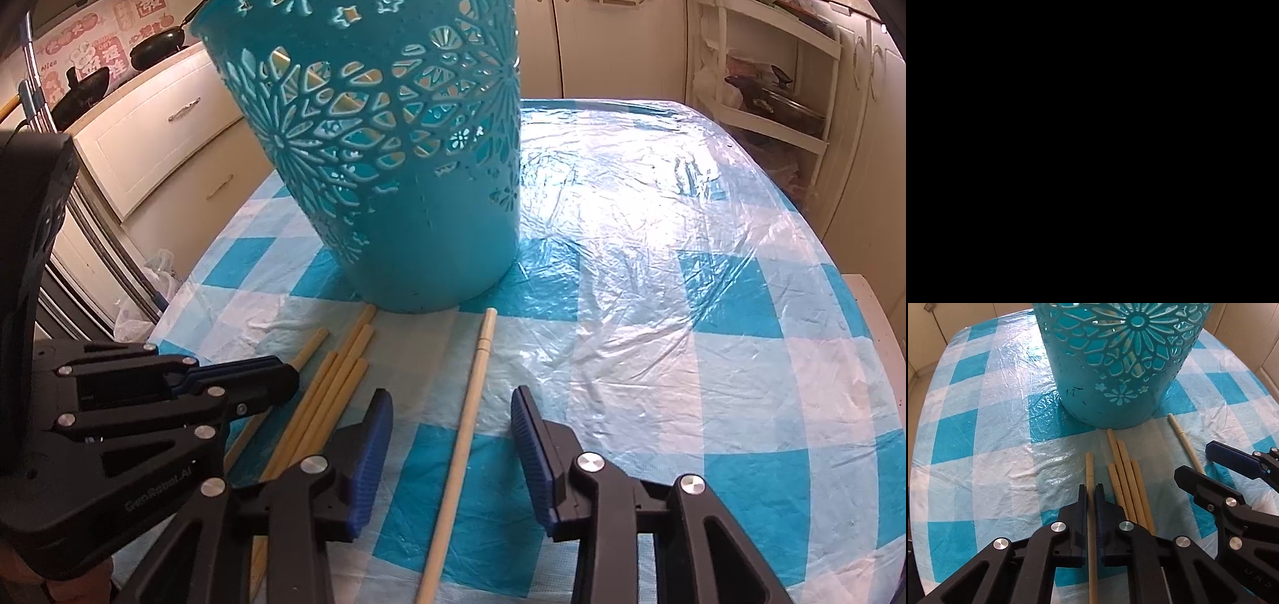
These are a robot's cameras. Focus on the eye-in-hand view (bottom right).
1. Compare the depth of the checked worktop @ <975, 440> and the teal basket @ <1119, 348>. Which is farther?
checked worktop
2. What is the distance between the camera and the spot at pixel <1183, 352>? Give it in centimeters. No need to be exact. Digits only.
9
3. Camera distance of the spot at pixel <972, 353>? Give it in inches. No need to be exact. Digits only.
8
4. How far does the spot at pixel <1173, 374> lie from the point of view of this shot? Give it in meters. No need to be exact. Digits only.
0.11
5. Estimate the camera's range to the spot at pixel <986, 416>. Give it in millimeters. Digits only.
155
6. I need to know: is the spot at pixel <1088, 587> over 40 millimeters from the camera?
yep
